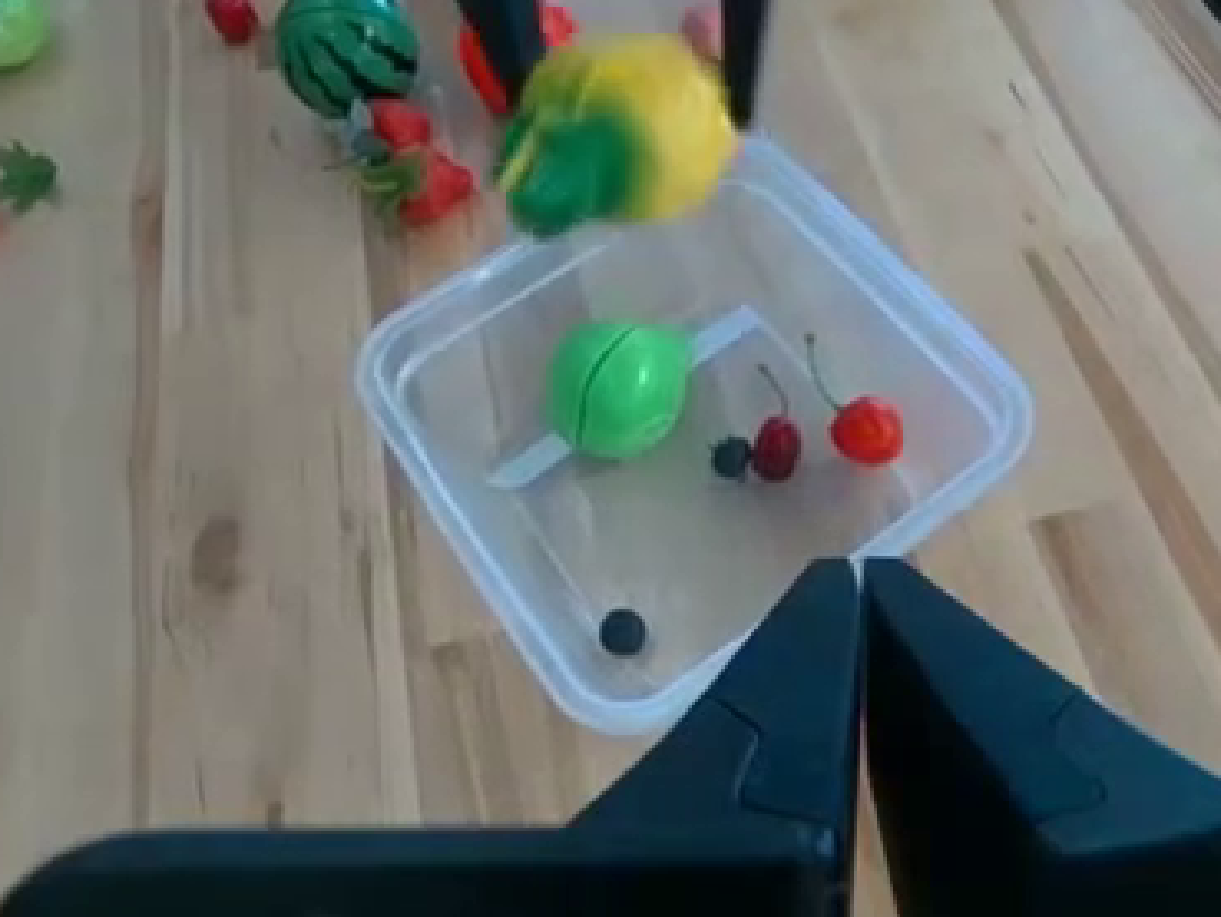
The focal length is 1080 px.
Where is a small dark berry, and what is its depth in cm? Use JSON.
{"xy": [623, 633], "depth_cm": 36.4}
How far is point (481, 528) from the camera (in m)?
0.393
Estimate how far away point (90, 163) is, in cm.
49.9
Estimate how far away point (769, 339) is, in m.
0.429
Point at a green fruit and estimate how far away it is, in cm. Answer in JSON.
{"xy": [623, 365], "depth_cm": 37.5}
